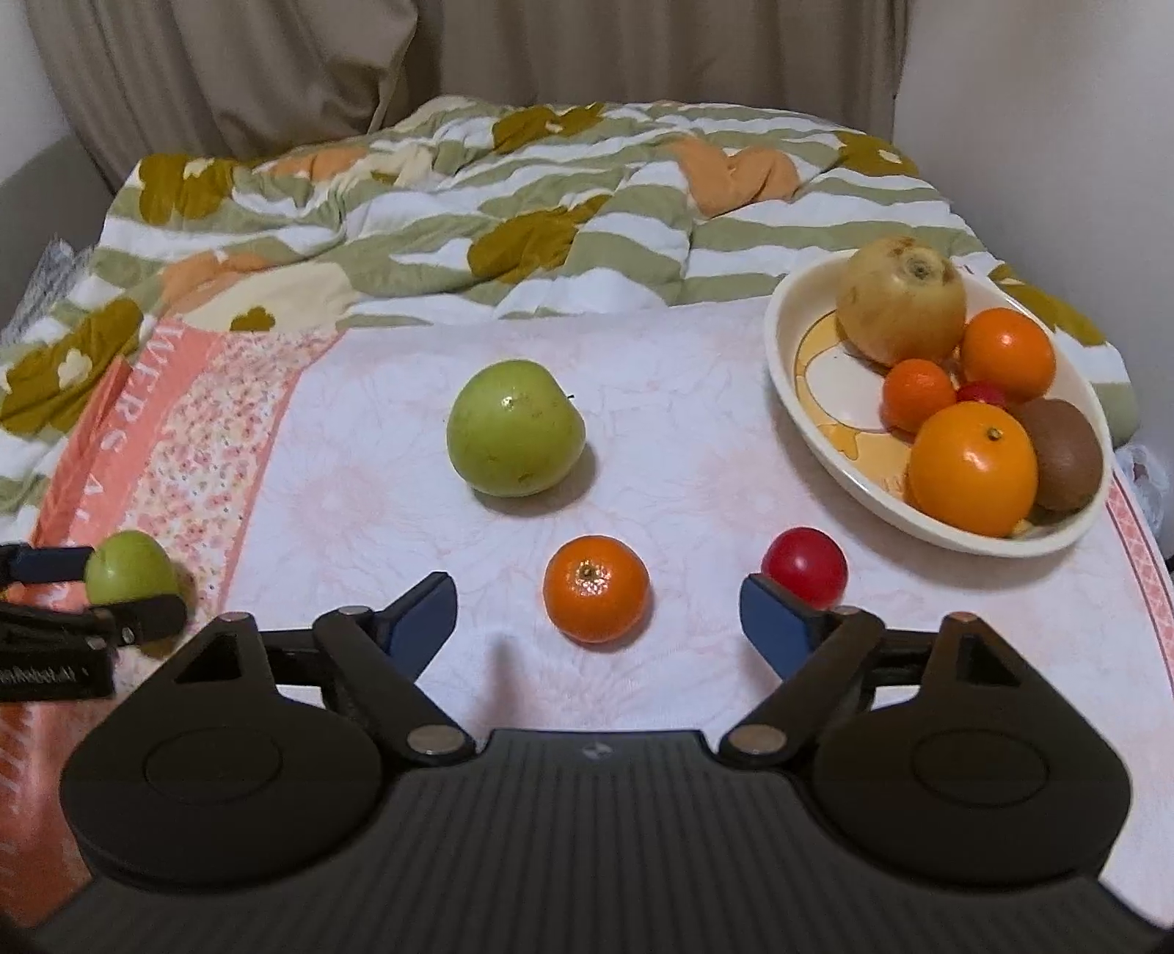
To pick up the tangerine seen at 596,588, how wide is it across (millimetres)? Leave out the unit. 36
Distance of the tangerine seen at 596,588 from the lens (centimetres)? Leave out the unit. 17.6
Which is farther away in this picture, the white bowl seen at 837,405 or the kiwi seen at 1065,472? white bowl
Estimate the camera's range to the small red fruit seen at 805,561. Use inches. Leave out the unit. 7.1
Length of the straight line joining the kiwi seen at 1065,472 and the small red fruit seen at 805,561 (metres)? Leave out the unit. 0.133
